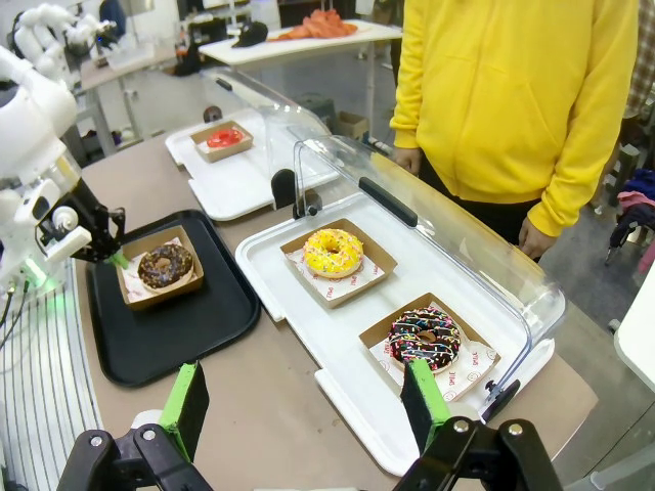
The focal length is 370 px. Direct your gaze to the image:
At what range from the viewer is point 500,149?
614 millimetres

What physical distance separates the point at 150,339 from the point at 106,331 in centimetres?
9.0

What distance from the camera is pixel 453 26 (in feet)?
1.83

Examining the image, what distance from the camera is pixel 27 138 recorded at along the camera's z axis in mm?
355

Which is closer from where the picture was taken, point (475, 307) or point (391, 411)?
point (391, 411)

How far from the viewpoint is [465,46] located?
55.8 centimetres

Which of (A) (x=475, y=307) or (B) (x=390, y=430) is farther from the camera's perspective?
(A) (x=475, y=307)

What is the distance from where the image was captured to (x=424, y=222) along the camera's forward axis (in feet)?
1.28

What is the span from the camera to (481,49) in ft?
1.75

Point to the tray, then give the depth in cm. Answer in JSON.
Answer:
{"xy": [169, 328], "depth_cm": 51.9}

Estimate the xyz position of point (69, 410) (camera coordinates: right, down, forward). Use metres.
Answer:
(-0.481, 0.293, 0.524)

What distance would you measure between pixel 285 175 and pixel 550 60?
0.52 meters

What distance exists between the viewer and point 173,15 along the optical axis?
2.77 m

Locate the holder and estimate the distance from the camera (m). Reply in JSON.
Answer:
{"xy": [188, 285], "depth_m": 0.550}

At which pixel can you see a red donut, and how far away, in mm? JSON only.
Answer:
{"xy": [223, 137], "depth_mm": 870}

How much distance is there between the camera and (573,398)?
0.41 metres

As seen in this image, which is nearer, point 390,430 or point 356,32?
point 390,430

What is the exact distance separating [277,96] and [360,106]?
258.2 centimetres

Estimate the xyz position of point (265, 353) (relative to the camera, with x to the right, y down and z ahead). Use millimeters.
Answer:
(-86, 138, 491)

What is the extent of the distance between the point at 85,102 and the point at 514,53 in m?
1.92
